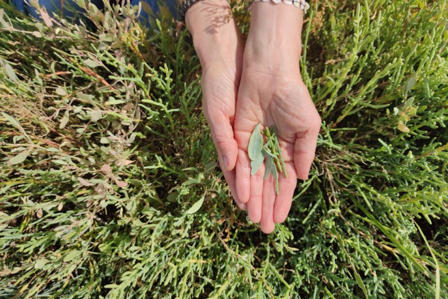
the small green leaf at (255, 144), width
I need it in inches.
0.5 in.
What size is the small green leaf at (255, 144) along its longest edge? I need it in inches.
1.5 in.
If I'm looking through this camera, how far away is the small green leaf at (255, 144)? I need it in inches.
14.0 in.
